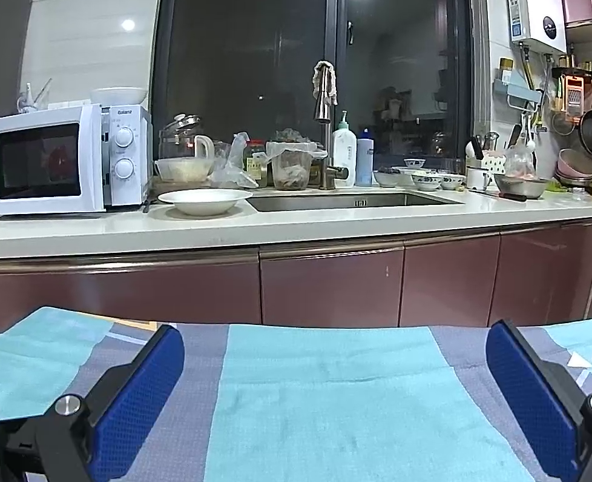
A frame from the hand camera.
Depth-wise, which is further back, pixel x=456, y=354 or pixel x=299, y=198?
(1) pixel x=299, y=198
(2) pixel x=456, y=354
(1) pixel x=299, y=198
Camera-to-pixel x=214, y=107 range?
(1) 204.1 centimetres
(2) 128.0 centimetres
(2) 128.0 centimetres
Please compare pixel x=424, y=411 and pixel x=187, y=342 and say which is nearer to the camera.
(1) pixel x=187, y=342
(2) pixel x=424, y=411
(2) pixel x=424, y=411
